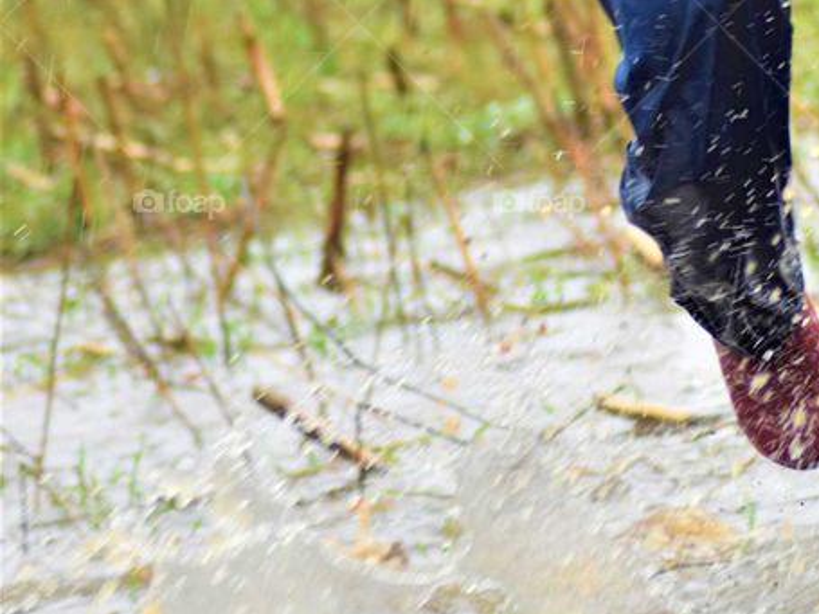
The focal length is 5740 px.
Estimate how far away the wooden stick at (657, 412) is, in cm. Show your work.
Edge pixels: (595, 400), (717, 426)
Actual span ~ 18.8 cm
Span in the image = sqrt((717 - 595)**2 + (426 - 400)**2) = 125 px
Depth = focal length * actual span / span in the image = 5740 * 18.8 / 125 = 863.3 cm
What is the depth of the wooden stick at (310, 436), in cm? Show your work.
Edge pixels: (251, 389), (381, 471)
Actual span ~ 23.3 cm
Span in the image = sqrt((381 - 251)**2 + (471 - 389)**2) = 154 px
Depth = focal length * actual span / span in the image = 5740 * 23.3 / 154 = 868.5 cm
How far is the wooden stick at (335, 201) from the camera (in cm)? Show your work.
Edge pixels: (343, 130), (331, 291)
Actual span ~ 28.9 cm
Span in the image = sqrt((343 - 331)**2 + (291 - 130)**2) = 161 px
Depth = focal length * actual span / span in the image = 5740 * 28.9 / 161 = 1030.3 cm
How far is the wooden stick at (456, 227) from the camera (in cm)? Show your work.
Edge pixels: (428, 156), (491, 306)
Actual span ~ 28.4 cm
Span in the image = sqrt((491 - 428)**2 + (306 - 156)**2) = 163 px
Depth = focal length * actual span / span in the image = 5740 * 28.4 / 163 = 1000.1 cm
